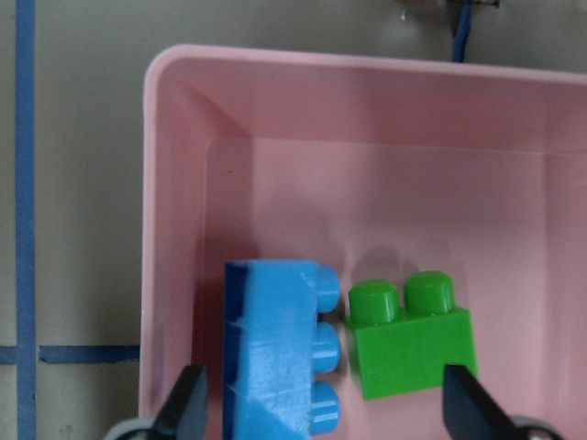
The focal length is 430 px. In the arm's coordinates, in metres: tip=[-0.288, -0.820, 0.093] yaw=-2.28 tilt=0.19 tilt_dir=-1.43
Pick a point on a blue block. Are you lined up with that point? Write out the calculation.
Blue block: pixel (278, 346)
Going straight down, the gripper lands at: (311, 344)
Error right in the image ~ -0.016 m
Error up in the image ~ 0.001 m
Image right, in the arm's axes = (cos(yaw), sin(yaw)) = (cos(-2.28), sin(-2.28)) = (-0.651, -0.759)
Image up, in the arm's axes = (-sin(yaw), cos(yaw)) = (0.759, -0.651)
Move = error right * image right + error up * image up = -0.016 * (-0.651, -0.759) + 0.001 * (0.759, -0.651) = (0.011, 0.011) m
Target = tip + move = (-0.288, -0.820) + (0.011, 0.011) = (-0.277, -0.809) m
Length of the move = sqrt(0.011**2 + 0.011**2) = 0.016 m
Lined up (within 0.02 m)? 0.016 < 0.02, so yes
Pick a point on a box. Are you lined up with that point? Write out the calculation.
Box: pixel (370, 167)
Going straight down, the gripper lands at: (311, 344)
Error right in the image ~ 0.045 m
Error up in the image ~ 0.092 m
Image right, in the arm's axes = (cos(yaw), sin(yaw)) = (cos(-2.28), sin(-2.28)) = (-0.651, -0.759)
Image up, in the arm's axes = (-sin(yaw), cos(yaw)) = (0.759, -0.651)
Move = error right * image right + error up * image up = 0.045 * (-0.651, -0.759) + 0.092 * (0.759, -0.651) = (0.041, -0.094) m
Target = tip + move = (-0.288, -0.820) + (0.041, -0.094) = (-0.247, -0.914) m
Length of the move = sqrt(0.041**2 + (-0.094)**2) = 0.103 m
Lined up (within 0.02 m)? 0.103 >= 0.02, so no
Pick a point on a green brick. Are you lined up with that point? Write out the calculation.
Green brick: pixel (400, 347)
Going straight down, the gripper lands at: (311, 344)
Error right in the image ~ 0.049 m
Error up in the image ~ -0.008 m
Image right, in the arm's axes = (cos(yaw), sin(yaw)) = (cos(-2.28), sin(-2.28)) = (-0.651, -0.759)
Image up, in the arm's axes = (-sin(yaw), cos(yaw)) = (0.759, -0.651)
Move = error right * image right + error up * image up = 0.049 * (-0.651, -0.759) + (-0.008) * (0.759, -0.651) = (-0.038, -0.032) m
Target = tip + move = (-0.288, -0.820) + (-0.038, -0.032) = (-0.326, -0.852) m
Length of the move = sqrt((-0.038)**2 + (-0.032)**2) = 0.050 m
Lined up (within 0.02 m)? 0.050 >= 0.02, so no
